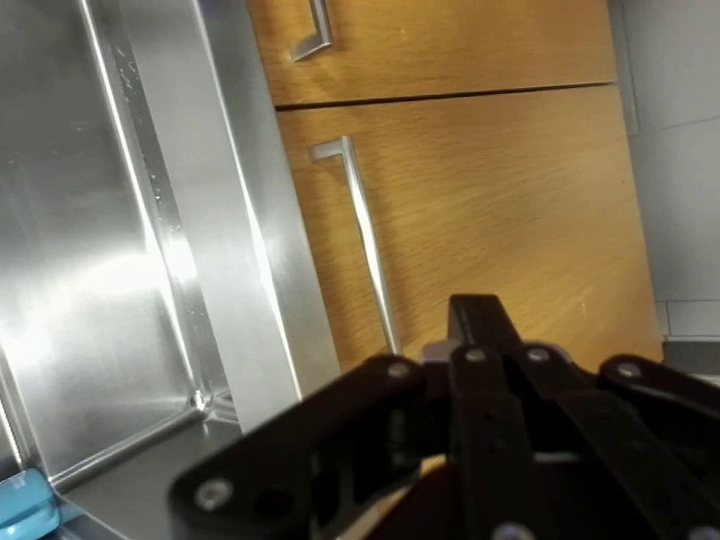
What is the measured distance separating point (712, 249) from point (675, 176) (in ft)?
0.440

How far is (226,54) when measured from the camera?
0.304 m

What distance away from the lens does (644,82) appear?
2.957 feet

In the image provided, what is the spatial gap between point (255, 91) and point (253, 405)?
0.194m

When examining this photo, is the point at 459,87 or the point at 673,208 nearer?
the point at 459,87

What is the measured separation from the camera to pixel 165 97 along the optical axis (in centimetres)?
32.0

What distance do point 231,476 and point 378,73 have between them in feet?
1.332

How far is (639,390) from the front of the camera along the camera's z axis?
0.368 feet

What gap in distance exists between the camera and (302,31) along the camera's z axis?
0.382 meters

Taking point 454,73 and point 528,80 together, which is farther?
point 528,80

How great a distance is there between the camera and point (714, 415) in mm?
102

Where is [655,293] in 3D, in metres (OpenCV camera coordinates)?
(0.526, 0.042, 0.968)

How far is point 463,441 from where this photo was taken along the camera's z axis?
90mm

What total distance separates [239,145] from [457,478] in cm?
25.5

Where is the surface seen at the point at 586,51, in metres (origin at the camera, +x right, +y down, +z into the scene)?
(0.336, -0.325, 0.813)

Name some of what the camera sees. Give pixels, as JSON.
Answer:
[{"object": "silver bar handle", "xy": [367, 232]}]

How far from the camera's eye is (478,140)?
56.3cm

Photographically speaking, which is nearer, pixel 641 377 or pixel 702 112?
pixel 641 377
